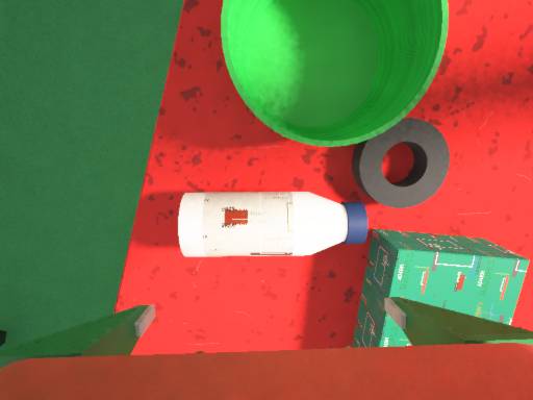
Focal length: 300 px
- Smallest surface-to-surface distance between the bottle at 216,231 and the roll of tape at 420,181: 0.008 metres
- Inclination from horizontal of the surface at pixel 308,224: 15°
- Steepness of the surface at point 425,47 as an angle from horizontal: 88°
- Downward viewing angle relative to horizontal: 78°
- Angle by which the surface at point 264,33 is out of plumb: 90°
